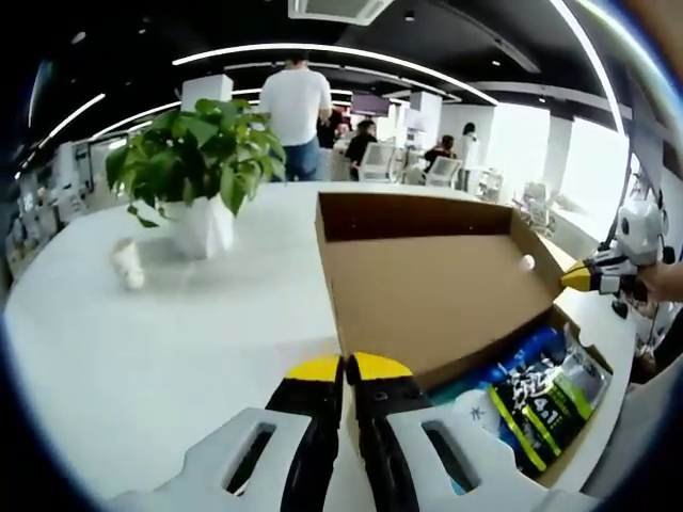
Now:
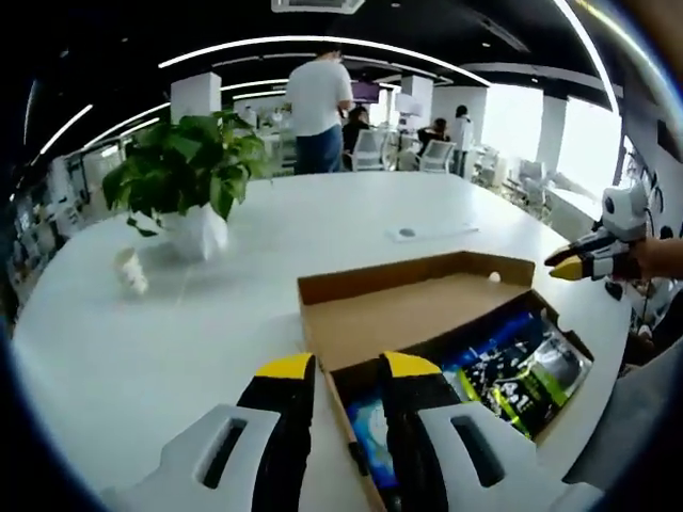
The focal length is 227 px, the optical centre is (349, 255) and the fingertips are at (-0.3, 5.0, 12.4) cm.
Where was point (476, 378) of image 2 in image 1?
[508, 395]
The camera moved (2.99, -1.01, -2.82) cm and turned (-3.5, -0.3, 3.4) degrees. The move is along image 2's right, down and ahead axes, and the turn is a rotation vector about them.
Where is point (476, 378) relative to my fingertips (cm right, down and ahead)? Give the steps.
Match in image 1: (508, 395)
Lens distortion: too large to triangulate
Depth ≈ 18.2 cm
Right of the camera ≈ 13.2 cm
Down from the camera ≈ 12.7 cm
Offset = (right, down, depth) − fingertips = (13.2, 12.7, 18.2) − (-0.3, 5.0, 12.4) = (13.5, 7.7, 5.8) cm
Between the fingers? no
